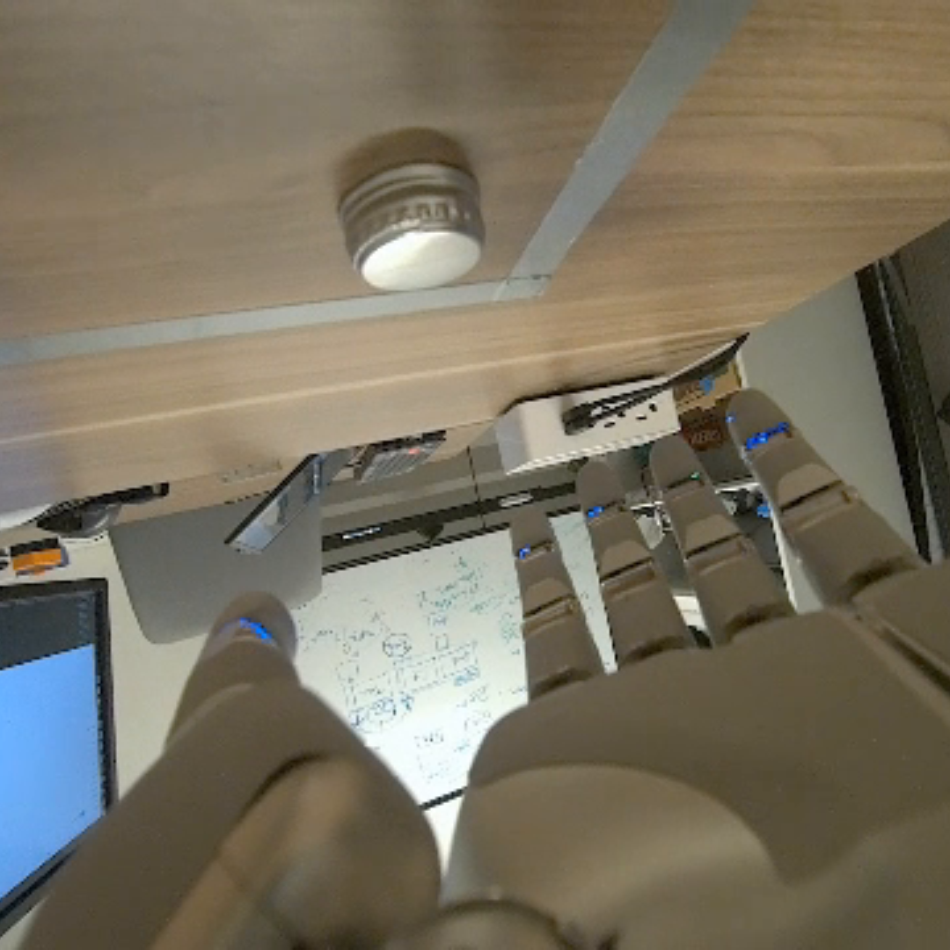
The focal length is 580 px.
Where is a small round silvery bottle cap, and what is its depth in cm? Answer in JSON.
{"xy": [410, 220], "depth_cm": 14.3}
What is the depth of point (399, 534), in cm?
196.6
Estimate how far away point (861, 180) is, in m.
0.22
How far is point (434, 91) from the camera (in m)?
0.12
